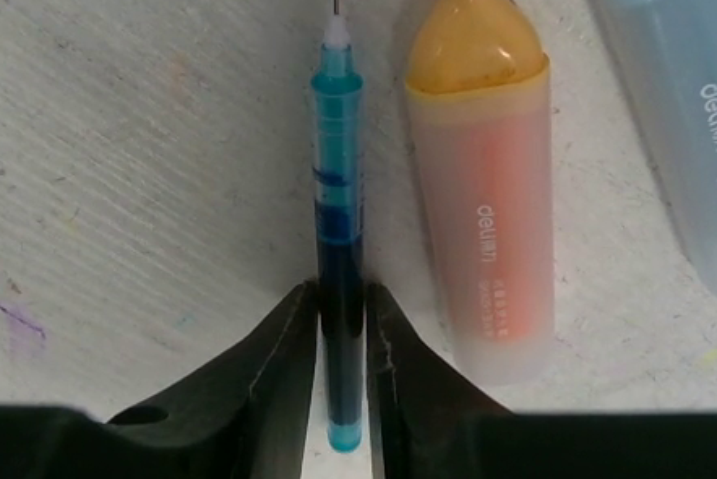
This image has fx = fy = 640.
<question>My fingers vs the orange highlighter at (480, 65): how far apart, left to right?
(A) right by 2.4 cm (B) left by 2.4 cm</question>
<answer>A</answer>
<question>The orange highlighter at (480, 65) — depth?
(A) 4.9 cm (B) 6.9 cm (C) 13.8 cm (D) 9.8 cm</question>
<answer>D</answer>
